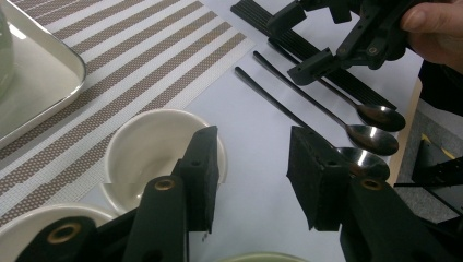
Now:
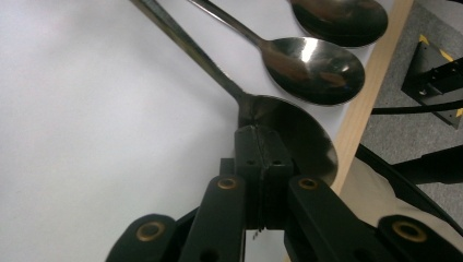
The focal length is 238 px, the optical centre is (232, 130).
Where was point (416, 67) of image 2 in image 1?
[422, 160]
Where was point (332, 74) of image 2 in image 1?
[384, 143]
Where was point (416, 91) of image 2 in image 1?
[426, 182]
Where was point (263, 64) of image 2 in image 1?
[348, 136]
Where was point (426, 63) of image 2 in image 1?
[431, 158]
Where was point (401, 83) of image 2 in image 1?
[410, 173]
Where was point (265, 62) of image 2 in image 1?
[349, 135]
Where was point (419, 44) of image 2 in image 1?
[422, 141]
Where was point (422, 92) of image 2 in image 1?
[430, 183]
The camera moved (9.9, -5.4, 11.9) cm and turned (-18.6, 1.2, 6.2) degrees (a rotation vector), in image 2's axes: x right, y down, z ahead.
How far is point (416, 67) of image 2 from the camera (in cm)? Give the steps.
Same point in image 1: (422, 160)
Lens distortion: small
Without the rotation = (422, 160) rotated by (18.6, -1.2, -6.2) degrees = (417, 61)
Parallax in y = 61 − 67 = -6 px, too small to triangulate
Depth by eye ≈ 109.6 cm
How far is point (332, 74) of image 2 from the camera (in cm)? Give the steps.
Same point in image 1: (384, 143)
Lens distortion: small
Without the rotation = (384, 143) rotated by (18.6, -1.2, -6.2) degrees = (380, 47)
Parallax in x = 380 − 332 = 48 px
Pixels from centre = 380 − 232 = 148 px
Depth = (focal length × move right − pixels from centre × move ahead) / parallax = (238 × 9.9 − 148 × 11.9) / 48 = (2356.2 − 1761.2) / 48 = 595 / 48 = 12.4 cm
